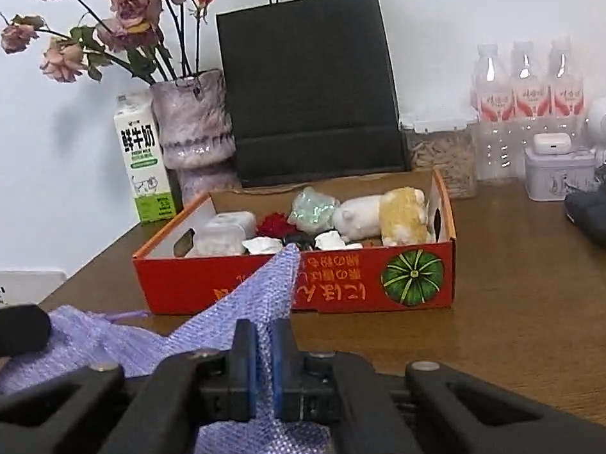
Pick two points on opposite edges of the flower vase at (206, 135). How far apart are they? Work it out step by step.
Physical span ≈ 11.7 cm
Edge pixels: (161, 144), (231, 131)
Apparent span = sqrt((231 - 161)^2 + (144 - 131)^2) = 71 px
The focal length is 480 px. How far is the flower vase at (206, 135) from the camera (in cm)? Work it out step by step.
Depth = focal length * physical span / apparent span = 480 * 11.7 / 71 = 79.1 cm
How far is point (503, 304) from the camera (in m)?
0.407
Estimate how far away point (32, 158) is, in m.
1.027
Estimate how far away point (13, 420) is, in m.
0.067
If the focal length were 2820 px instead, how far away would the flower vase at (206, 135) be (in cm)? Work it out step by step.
Depth = focal length * physical span / apparent span = 2820 * 11.7 / 71 = 464.7 cm
